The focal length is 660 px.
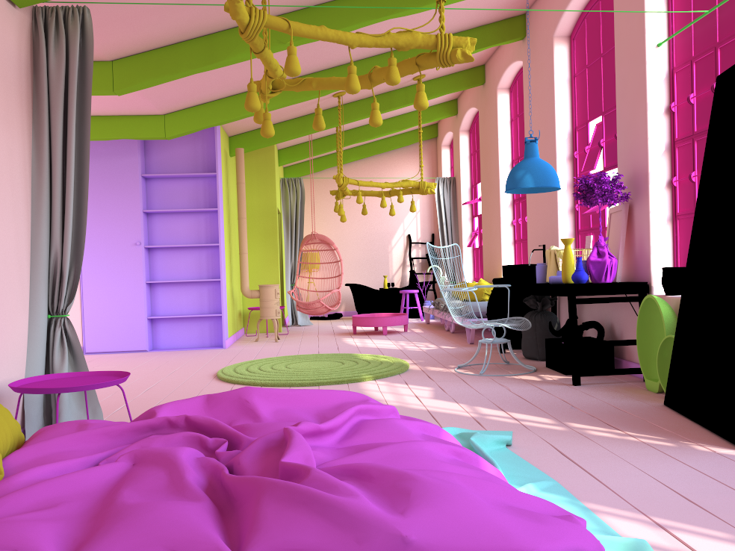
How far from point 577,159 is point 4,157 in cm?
567

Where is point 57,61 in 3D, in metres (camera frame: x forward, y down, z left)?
(4.27, -1.37, 1.98)

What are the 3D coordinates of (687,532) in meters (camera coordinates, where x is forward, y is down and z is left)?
(2.35, 0.92, -1.15)

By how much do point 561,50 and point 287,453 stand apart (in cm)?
675

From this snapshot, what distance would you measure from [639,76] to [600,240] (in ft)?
4.54

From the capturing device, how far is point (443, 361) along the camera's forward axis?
22.8ft

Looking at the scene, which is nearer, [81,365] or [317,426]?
[317,426]

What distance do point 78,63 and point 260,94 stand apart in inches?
51.7

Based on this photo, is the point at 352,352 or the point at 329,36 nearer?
the point at 329,36

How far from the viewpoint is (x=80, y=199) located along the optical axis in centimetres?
436

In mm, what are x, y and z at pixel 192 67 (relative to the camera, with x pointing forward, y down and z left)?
(6023, -1877, 1581)

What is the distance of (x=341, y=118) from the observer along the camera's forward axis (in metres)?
10.2

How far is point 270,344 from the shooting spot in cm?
922

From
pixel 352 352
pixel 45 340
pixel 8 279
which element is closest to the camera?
pixel 8 279

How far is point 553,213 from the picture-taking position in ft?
24.7

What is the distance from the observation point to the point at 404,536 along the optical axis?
60.5 inches

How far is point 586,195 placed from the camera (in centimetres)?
559

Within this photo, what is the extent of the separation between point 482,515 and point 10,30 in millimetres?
3958

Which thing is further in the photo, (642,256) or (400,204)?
(400,204)

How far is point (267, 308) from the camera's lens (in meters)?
9.54

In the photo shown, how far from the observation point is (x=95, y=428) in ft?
7.73

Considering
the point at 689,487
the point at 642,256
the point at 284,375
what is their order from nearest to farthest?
the point at 689,487 < the point at 642,256 < the point at 284,375

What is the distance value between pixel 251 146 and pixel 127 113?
2.44 m
